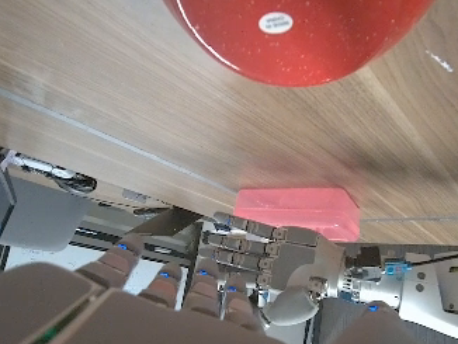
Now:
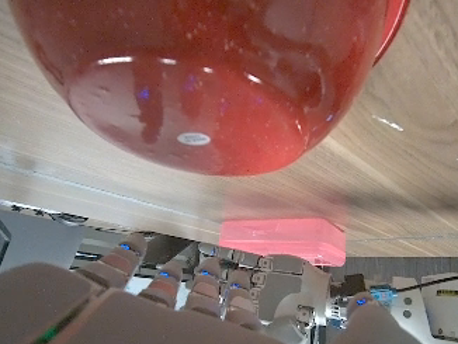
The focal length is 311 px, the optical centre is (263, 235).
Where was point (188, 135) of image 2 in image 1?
[272, 17]
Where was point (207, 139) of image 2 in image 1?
[289, 24]
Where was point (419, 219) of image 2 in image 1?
[439, 194]
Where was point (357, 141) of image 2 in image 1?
[402, 83]
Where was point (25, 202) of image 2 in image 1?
[39, 158]
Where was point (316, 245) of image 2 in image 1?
[332, 217]
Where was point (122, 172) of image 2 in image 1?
[152, 117]
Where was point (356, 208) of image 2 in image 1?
[379, 176]
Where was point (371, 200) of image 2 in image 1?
[397, 165]
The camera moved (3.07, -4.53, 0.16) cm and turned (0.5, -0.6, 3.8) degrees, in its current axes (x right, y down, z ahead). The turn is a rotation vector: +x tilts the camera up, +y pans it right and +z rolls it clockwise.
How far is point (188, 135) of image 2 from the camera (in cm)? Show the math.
Same point in image 1: (272, 17)
Lens distortion: small, but non-square pixels can throw off triangulation
Depth by eye ~ 13.0 cm
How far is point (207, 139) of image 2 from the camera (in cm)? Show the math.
Same point in image 1: (289, 24)
Lens distortion: small, but non-square pixels can throw off triangulation
Depth by eye ~ 13.2 cm
